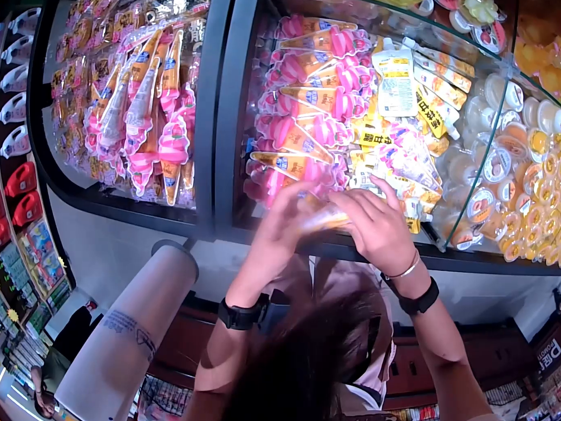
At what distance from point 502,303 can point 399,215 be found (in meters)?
2.47

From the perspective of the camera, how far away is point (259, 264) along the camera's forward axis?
0.29 metres

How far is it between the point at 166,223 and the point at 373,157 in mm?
406

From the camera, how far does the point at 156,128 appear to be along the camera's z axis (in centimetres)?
35.1

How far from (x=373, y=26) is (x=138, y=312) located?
595 mm

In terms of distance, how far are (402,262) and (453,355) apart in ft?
0.62

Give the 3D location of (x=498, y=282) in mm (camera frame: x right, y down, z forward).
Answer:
(1706, 580, 1353)

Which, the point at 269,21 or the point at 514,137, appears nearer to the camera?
the point at 514,137

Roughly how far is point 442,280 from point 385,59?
55.66 inches

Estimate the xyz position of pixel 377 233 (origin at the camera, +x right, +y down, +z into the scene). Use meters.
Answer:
(0.115, 0.028, 0.282)

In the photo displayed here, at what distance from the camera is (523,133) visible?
0.865 feet

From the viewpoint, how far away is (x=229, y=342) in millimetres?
297

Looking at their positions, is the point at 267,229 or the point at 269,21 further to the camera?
the point at 269,21

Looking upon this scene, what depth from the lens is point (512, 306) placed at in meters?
1.59

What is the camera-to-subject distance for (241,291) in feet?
0.97

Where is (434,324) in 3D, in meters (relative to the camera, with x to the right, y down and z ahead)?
(0.216, 0.165, 0.280)

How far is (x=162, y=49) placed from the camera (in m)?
0.31

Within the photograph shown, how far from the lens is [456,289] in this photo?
137.1cm

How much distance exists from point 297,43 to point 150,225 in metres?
0.42

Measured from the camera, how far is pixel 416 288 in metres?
0.28
